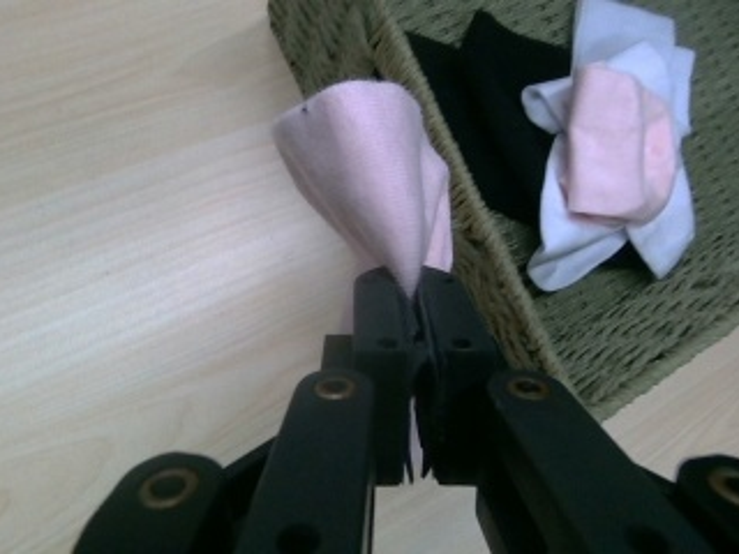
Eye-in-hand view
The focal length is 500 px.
Along the camera's viewing axis, the spot at pixel x=153, y=56 is 27.2 centimeters out.
The estimated depth of the spot at pixel x=199, y=195 from the camera is 27.1 centimeters.
The direct distance between the spot at pixel x=165, y=425 and the spot at pixel x=102, y=275 works out to 8.3 centimeters.
As for the spot at pixel x=299, y=527 and the spot at pixel x=102, y=275, the farther away is the spot at pixel x=102, y=275.
Straight-line distance, the spot at pixel x=199, y=195 to the spot at pixel x=153, y=56: 8.2 centimeters.
The picture puts the spot at pixel x=735, y=296 at a depth of 22.9 centimeters.
The z-distance from the camera to the spot at pixel x=165, y=425 is 25.4 centimeters.
